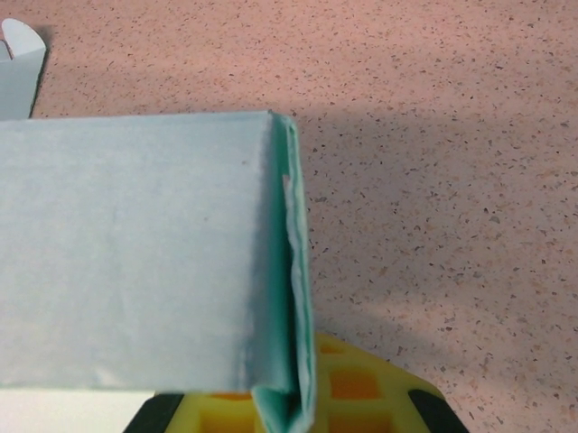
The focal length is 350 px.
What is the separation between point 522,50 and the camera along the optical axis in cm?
24.6

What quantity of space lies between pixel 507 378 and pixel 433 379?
0.034 m

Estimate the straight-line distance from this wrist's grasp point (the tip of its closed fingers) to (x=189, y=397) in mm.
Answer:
38

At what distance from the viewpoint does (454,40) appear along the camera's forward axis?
0.854ft

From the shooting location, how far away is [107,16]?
35.4 centimetres

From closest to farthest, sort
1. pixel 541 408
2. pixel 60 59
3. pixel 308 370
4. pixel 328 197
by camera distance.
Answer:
pixel 308 370 → pixel 541 408 → pixel 328 197 → pixel 60 59

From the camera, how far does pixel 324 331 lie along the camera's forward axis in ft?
0.631

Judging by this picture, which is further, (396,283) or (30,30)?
(30,30)

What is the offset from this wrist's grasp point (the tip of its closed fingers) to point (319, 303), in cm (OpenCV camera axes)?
(1.5, 1.2, 10.6)

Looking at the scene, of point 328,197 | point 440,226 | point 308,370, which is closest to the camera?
point 308,370

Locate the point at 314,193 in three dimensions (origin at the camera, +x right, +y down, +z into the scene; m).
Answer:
(0.016, -0.017, 0.228)

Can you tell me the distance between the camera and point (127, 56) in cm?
32.2

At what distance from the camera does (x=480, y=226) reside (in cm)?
20.1

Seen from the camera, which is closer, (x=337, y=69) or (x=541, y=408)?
(x=541, y=408)

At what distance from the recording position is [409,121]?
0.781ft

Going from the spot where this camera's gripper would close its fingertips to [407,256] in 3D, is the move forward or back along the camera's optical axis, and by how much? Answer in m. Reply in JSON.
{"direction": "forward", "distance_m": 0.108}

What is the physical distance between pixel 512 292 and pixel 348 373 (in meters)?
0.155

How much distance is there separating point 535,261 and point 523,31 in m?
0.175

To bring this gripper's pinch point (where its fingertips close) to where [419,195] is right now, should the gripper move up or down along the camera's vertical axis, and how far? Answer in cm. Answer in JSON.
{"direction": "up", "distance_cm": 5.0}

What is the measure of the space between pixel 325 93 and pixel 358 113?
0.104 ft

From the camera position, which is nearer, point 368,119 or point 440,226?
point 440,226

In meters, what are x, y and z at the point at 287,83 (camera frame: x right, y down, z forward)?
(-0.002, -0.106, 0.272)

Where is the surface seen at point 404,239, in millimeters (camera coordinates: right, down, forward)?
(66, 11, 206)

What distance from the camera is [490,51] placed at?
25.0 centimetres

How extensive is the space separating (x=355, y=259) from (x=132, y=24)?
1.038 feet

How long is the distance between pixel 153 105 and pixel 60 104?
0.095 metres

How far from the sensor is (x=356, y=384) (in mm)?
71
